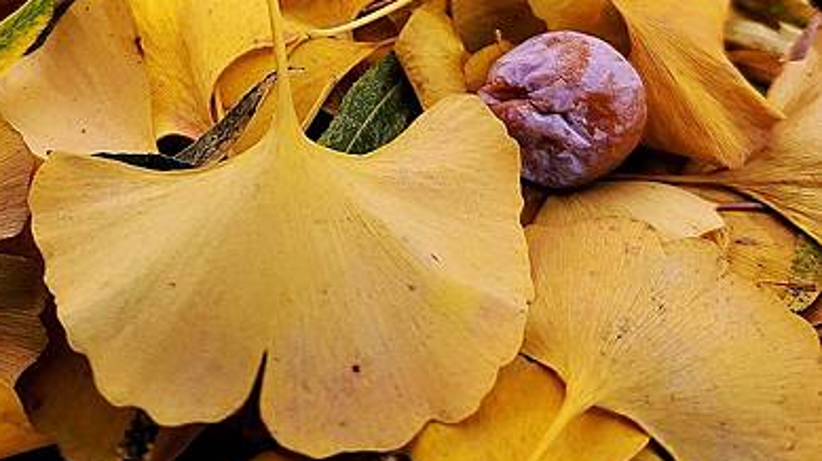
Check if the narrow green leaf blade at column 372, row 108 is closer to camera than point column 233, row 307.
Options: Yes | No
No
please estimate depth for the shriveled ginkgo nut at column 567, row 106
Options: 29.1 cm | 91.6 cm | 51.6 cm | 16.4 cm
29.1 cm
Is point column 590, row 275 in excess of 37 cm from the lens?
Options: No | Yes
No
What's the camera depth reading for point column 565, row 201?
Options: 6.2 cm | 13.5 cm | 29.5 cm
29.5 cm
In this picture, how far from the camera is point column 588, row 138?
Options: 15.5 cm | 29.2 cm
29.2 cm
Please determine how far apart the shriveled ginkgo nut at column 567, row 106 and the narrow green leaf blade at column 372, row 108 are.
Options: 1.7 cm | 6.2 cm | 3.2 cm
3.2 cm
